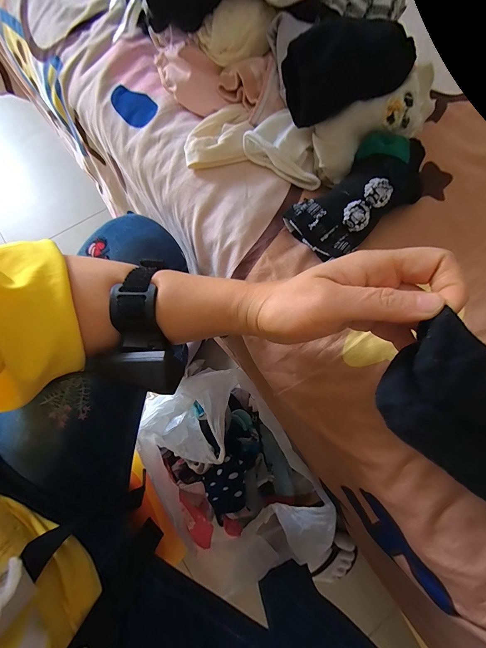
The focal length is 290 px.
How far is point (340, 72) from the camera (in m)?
0.214
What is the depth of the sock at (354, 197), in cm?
27.1
